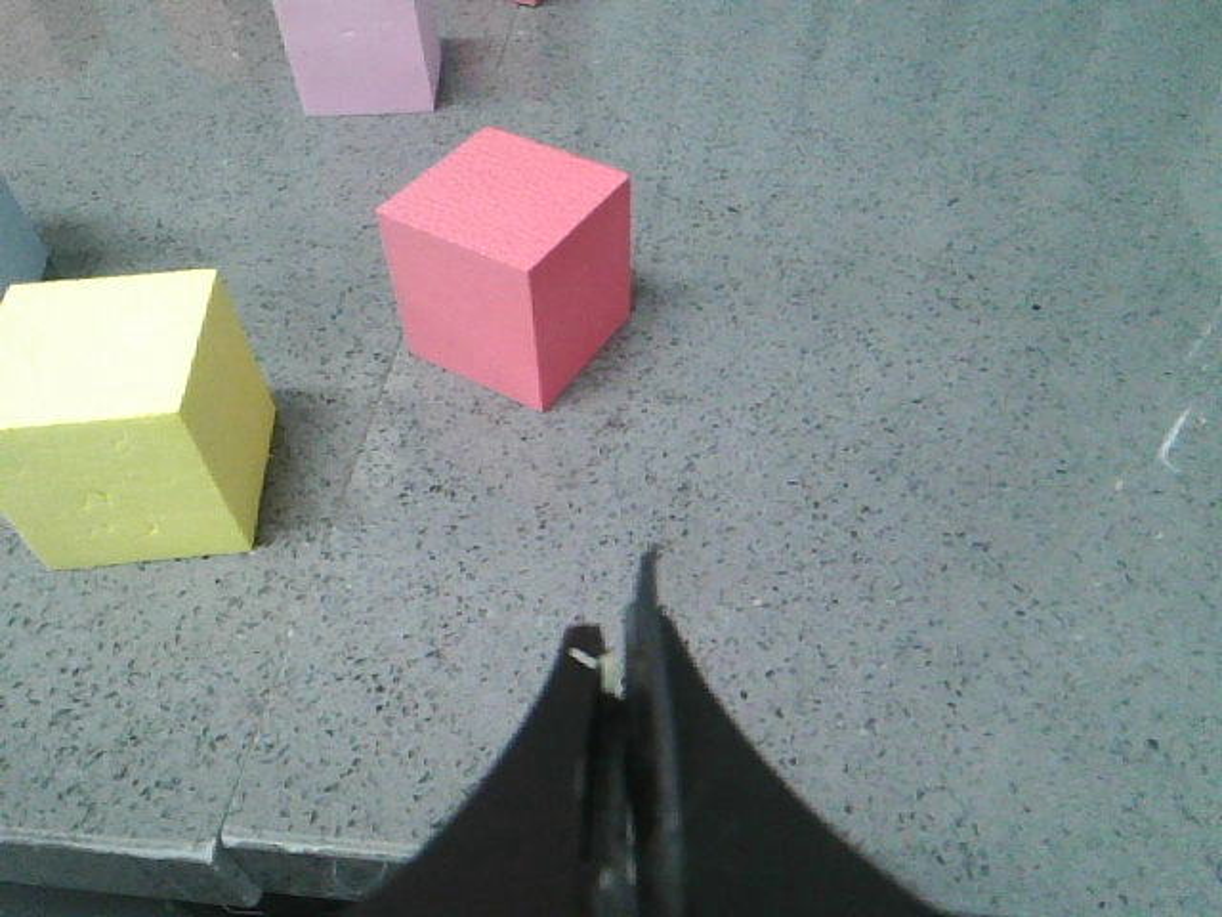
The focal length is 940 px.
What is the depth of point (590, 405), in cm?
32.7
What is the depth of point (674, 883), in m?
0.066
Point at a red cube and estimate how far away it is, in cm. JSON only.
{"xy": [506, 243], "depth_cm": 28.9}
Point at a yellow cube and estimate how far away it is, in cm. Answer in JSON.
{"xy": [138, 411], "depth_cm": 24.3}
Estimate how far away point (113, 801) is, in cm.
23.8
